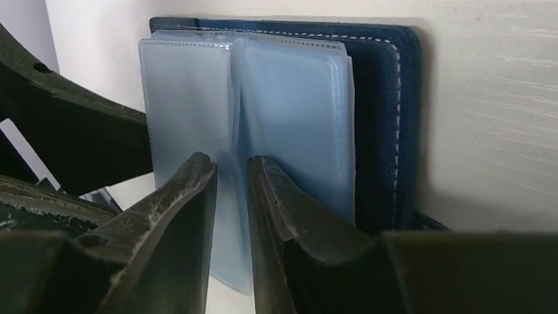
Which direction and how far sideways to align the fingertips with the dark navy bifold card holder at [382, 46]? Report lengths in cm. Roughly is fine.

3cm right

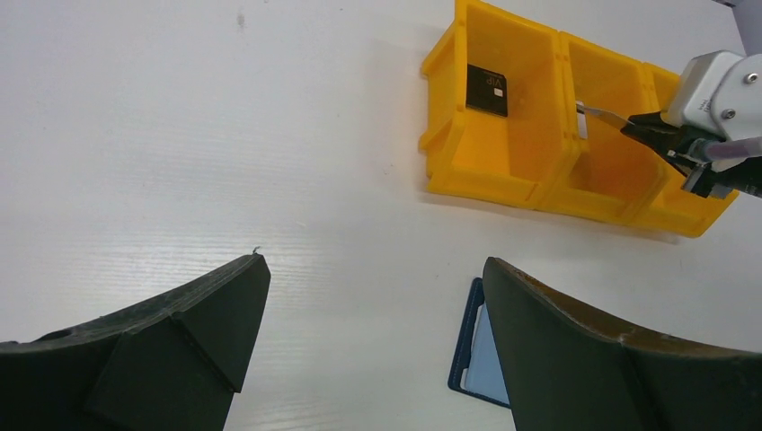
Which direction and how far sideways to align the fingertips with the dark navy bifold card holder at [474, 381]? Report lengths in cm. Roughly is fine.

8cm right

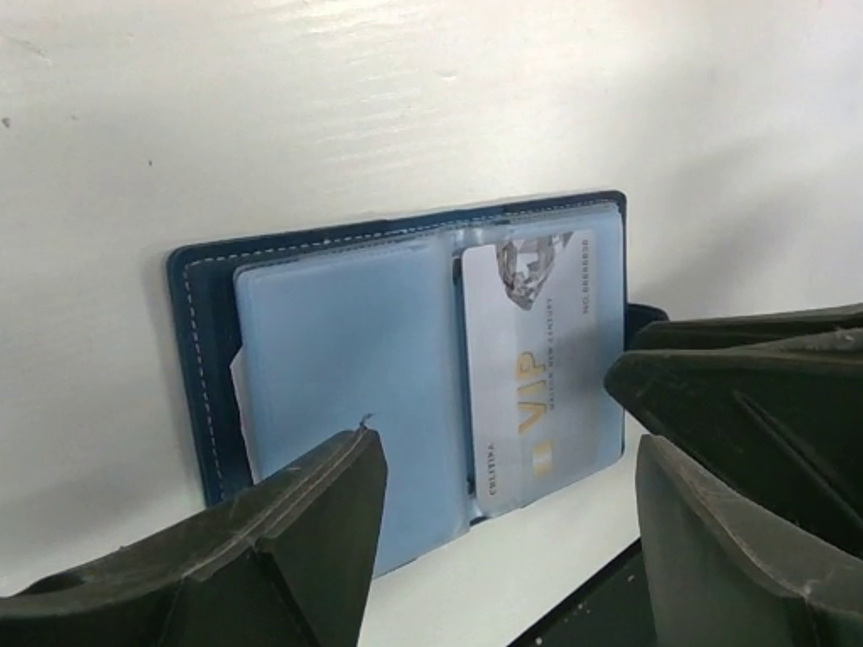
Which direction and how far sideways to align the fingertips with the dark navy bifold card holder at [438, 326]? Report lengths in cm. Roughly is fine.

2cm left

